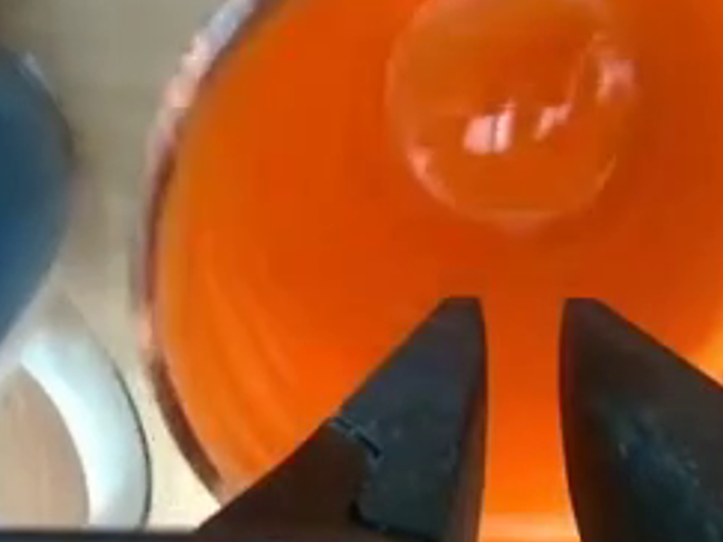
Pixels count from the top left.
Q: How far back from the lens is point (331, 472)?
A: Approximately 6.8 cm.
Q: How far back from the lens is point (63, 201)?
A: Approximately 19.1 cm.
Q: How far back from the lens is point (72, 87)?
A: Approximately 19.7 cm.
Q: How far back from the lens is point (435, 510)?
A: Approximately 6.4 cm.
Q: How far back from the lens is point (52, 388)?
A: Approximately 22.2 cm.
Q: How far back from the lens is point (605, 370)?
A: Approximately 8.6 cm.
